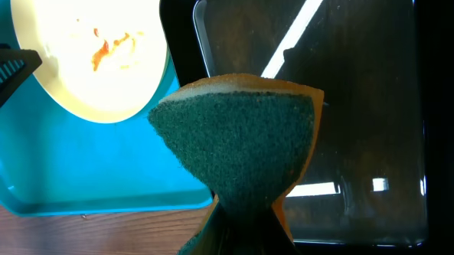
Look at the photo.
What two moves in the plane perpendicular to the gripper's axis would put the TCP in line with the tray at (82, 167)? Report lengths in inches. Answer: Left by 8.5 in and down by 5.0 in.
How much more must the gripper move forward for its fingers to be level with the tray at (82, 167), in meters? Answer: 0.198 m.
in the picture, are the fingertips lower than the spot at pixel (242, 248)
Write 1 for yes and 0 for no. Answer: 0.
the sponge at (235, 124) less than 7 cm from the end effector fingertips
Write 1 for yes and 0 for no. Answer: 1
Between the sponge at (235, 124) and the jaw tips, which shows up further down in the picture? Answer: The jaw tips.
